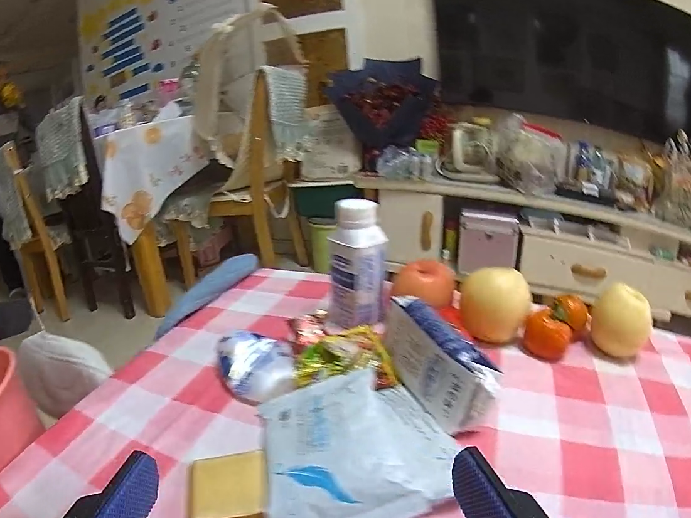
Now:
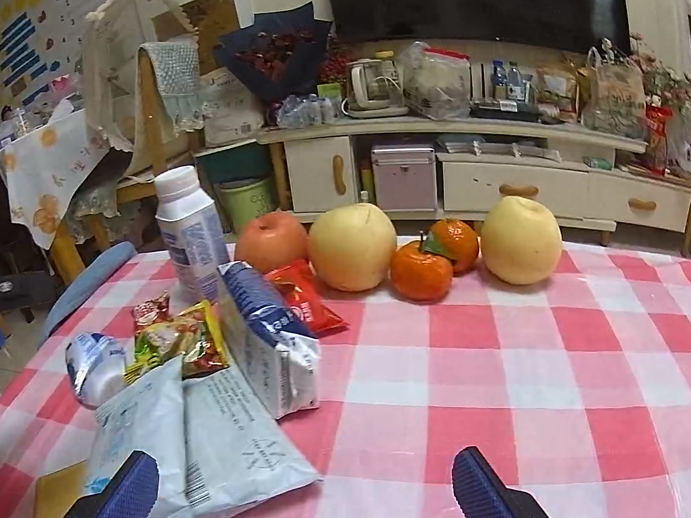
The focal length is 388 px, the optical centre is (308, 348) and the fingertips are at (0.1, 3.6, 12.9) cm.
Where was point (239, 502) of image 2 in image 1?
[436, 498]
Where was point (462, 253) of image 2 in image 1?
[578, 324]
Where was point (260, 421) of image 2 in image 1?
[442, 434]
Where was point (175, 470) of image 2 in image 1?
[399, 463]
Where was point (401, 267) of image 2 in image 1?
[536, 328]
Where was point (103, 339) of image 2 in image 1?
[266, 340]
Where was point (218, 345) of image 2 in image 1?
[386, 366]
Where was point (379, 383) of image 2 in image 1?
[522, 418]
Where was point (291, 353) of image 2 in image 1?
[484, 380]
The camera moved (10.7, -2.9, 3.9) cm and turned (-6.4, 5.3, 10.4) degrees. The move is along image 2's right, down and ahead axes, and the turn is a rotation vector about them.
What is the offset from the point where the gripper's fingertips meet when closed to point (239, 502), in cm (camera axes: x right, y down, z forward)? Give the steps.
Match in image 1: (436, 498)
Lens distortion: too large to triangulate
Depth by eye: about 18.8 cm
Right of the camera: about -3.6 cm
Down from the camera: about 8.0 cm
Offset = (right, down, depth) - fingertips = (-3.6, 8.0, 18.8) - (0.1, 3.6, 12.9) = (-3.7, 4.4, 5.9) cm
Between the fingers? no
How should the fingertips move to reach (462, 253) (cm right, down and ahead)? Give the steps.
Match in image 1: (578, 324)
Lens distortion: too large to triangulate
Depth by eye: about 32.4 cm
Right of the camera: about 14.0 cm
Down from the camera: about -8.7 cm
Offset = (right, down, depth) - fingertips = (14.0, -8.7, 32.4) - (0.1, 3.6, 12.9) = (13.9, -12.3, 19.5) cm
Between the fingers? no
